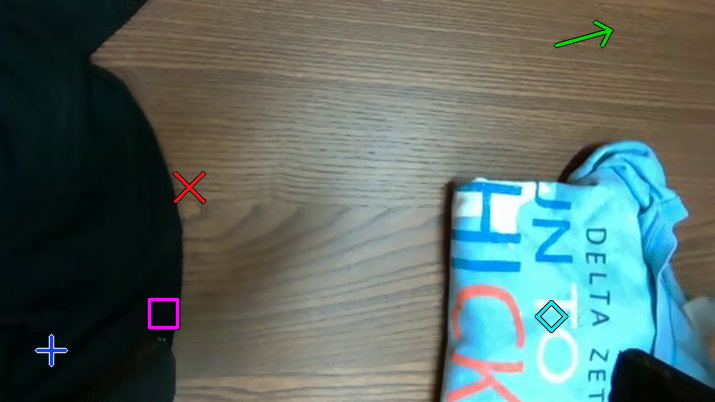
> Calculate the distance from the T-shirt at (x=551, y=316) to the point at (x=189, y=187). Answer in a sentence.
That's roughly 266 mm.
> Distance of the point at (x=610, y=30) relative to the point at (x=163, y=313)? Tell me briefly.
Close to 404 mm.
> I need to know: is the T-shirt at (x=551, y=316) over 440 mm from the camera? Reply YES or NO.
NO
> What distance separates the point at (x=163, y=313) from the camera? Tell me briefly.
Approximately 317 mm.
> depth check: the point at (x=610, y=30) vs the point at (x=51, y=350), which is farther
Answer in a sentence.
That's the point at (x=610, y=30).
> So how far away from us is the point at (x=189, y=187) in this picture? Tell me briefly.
319 mm, roughly.
